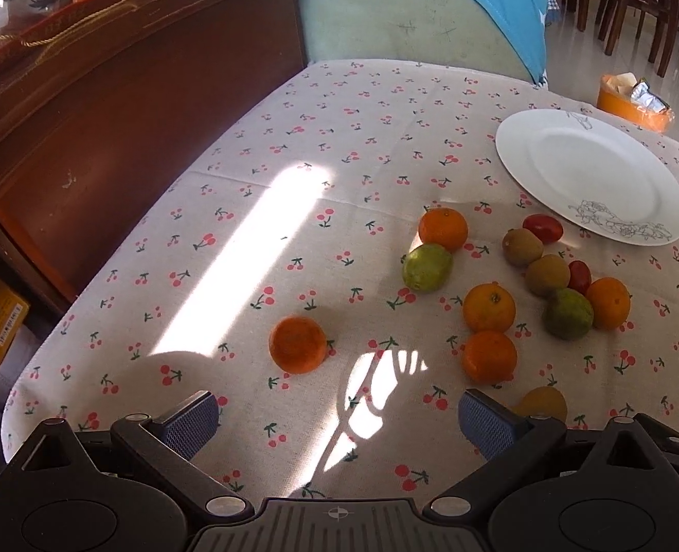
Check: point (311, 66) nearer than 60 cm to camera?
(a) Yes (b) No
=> a
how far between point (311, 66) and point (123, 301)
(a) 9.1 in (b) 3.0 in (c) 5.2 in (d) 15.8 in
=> d
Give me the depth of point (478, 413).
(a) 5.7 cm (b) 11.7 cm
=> b
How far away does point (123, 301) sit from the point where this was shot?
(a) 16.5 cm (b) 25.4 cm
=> b
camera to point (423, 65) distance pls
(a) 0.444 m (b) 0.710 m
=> a
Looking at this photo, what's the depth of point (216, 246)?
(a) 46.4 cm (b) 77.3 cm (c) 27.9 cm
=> c
